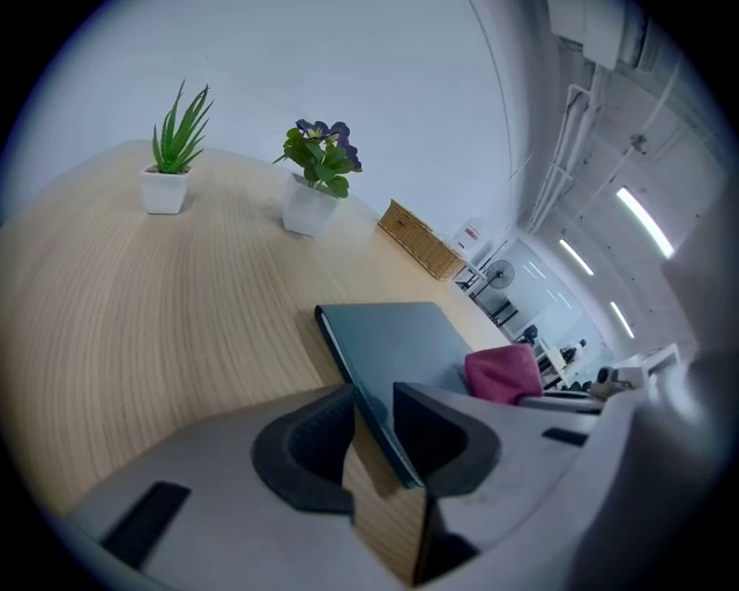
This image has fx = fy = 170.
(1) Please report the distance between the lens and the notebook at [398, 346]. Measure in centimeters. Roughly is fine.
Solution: 16 centimeters
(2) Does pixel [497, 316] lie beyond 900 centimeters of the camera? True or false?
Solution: false
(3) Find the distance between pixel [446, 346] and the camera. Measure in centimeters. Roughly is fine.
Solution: 21 centimeters
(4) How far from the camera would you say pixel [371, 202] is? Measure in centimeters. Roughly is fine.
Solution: 103 centimeters
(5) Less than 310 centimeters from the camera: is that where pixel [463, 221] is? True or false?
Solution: true
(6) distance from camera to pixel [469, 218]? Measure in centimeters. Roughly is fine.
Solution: 190 centimeters
